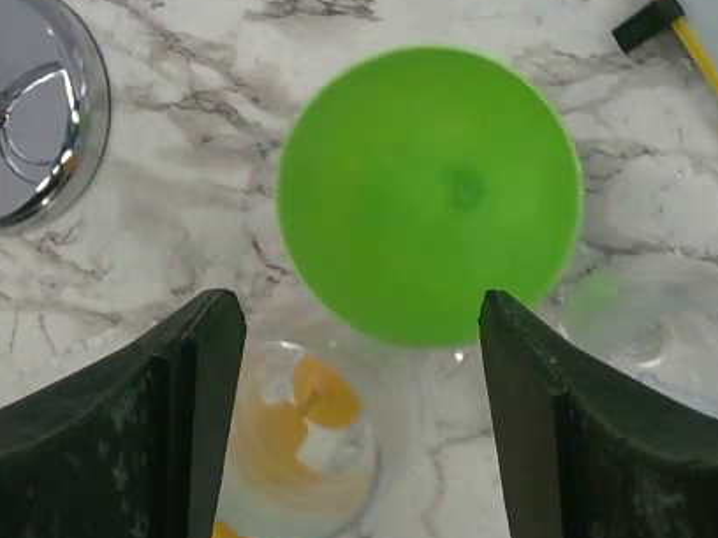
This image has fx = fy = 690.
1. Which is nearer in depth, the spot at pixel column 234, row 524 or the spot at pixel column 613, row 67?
spot at pixel column 234, row 524
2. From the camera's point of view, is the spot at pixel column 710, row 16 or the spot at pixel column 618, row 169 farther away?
spot at pixel column 618, row 169
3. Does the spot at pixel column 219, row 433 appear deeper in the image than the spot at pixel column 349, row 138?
No
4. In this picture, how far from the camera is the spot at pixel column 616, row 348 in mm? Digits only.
331
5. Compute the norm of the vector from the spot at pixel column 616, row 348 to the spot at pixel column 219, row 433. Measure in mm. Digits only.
251
